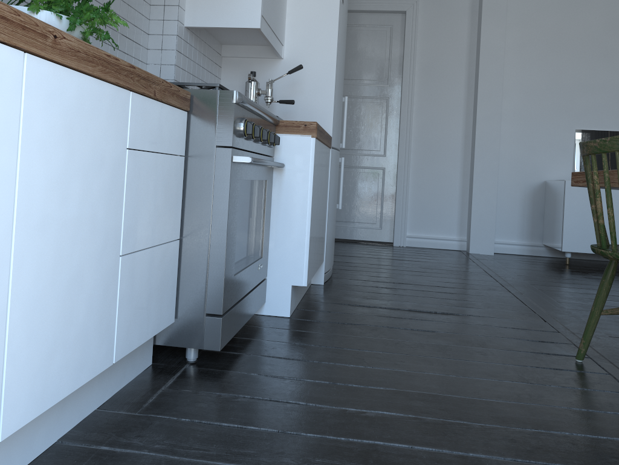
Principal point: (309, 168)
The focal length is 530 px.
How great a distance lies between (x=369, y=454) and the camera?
4.01ft

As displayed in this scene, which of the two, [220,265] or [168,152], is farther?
[220,265]

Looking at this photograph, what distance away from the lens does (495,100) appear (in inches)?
198

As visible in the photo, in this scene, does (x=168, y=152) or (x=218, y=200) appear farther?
(x=218, y=200)

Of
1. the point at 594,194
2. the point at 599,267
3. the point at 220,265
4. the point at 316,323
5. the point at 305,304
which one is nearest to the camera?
the point at 220,265

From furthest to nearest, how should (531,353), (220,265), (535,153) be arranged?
(535,153)
(531,353)
(220,265)

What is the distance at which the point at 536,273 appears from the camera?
4.07 meters

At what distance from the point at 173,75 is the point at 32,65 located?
1.61 metres

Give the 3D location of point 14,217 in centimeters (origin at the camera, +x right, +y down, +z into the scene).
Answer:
(-51, 8, 92)

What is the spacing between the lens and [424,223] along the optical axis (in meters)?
5.29

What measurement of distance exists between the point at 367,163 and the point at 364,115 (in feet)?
1.61

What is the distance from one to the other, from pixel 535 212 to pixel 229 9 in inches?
151

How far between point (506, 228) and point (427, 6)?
2.33 metres

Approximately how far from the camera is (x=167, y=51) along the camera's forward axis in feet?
8.32

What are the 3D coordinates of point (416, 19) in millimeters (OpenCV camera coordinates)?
(1066, -1489, 5319)

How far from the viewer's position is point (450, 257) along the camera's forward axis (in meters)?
4.72

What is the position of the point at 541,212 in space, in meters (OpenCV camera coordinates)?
(2.24, 0.42, 5.15)

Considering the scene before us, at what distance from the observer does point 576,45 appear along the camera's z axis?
5.15 m

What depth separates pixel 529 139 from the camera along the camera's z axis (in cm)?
518

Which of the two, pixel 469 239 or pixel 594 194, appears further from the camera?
pixel 469 239

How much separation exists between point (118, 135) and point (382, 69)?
4434 mm

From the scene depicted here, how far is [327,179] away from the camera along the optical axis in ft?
10.1

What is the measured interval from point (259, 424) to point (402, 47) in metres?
4.61
